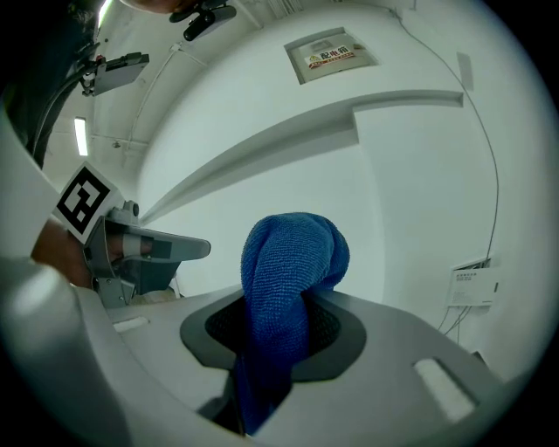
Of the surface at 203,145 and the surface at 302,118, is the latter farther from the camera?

No.

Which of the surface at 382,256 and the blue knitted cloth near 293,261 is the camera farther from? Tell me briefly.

The farther one is the surface at 382,256.

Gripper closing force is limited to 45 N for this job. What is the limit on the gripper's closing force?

The gripper's closing force is limited to 45 N.

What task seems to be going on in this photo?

A gripper seems to be picking up or handling a blue cloth.

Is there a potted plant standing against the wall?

No, there isn't.

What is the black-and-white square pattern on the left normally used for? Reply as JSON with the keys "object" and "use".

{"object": "fiducial marker", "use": "letting a camera track position and orientation"}

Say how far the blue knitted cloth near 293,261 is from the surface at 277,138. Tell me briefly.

They're about 805 mm apart.

